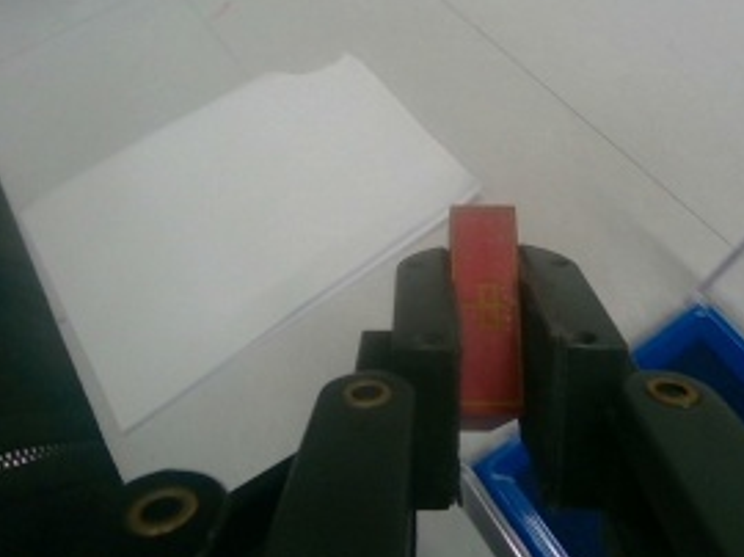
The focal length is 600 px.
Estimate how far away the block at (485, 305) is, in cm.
10.2
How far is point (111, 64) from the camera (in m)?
0.27
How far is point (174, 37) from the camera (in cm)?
27.2
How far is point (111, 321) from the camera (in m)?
0.20
